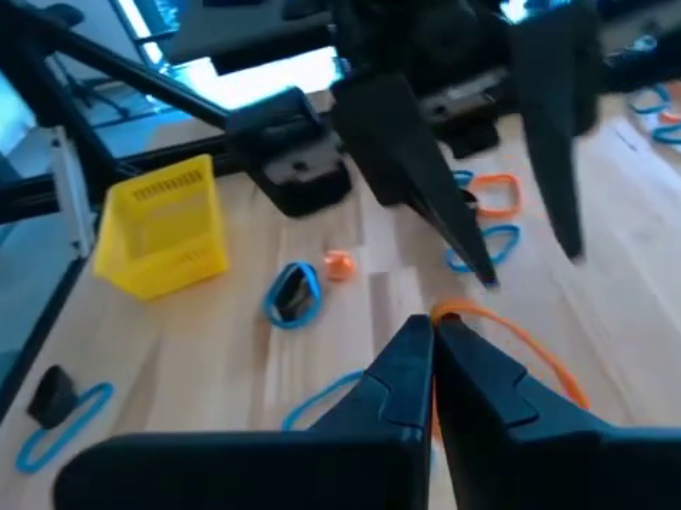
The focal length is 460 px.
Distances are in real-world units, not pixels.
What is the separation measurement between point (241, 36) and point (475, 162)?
1.643 feet

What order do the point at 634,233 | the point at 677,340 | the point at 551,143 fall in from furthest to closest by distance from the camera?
the point at 634,233, the point at 677,340, the point at 551,143

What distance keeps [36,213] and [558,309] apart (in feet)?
2.173

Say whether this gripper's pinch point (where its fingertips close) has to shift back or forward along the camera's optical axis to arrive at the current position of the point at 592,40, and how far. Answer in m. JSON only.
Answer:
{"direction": "forward", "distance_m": 0.036}

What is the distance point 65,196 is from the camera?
0.557 m

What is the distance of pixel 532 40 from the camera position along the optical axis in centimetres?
14.1

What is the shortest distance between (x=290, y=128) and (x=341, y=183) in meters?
0.037

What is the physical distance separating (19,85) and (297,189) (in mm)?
457

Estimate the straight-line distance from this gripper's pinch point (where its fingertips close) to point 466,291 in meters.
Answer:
0.282

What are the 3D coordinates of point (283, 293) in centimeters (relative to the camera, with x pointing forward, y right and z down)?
(40.6, -4.8, 3.4)

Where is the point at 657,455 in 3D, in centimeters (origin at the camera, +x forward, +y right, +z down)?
(3.1, 2.4, 1.5)

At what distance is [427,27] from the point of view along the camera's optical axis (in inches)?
6.48

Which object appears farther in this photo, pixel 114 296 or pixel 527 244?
pixel 114 296

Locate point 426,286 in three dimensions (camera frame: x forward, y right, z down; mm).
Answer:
(392, 75, 28)

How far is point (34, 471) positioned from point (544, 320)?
397 millimetres

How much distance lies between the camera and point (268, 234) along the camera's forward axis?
49.9 centimetres

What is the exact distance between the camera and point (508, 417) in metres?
0.058

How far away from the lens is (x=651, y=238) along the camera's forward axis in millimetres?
362

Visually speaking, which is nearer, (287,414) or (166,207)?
(287,414)

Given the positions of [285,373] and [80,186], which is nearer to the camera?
[285,373]

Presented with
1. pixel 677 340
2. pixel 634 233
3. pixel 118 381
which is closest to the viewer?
pixel 677 340

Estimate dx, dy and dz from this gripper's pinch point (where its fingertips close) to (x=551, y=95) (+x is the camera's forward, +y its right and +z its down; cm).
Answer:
(3.2, 4.4, -6.9)

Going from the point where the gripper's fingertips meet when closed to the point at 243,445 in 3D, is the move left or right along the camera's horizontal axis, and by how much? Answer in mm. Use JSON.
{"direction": "left", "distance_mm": 30}

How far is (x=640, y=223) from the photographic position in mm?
378

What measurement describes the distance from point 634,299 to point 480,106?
0.244 meters

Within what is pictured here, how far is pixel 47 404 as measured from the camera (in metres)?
0.385

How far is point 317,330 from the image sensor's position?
0.390 meters
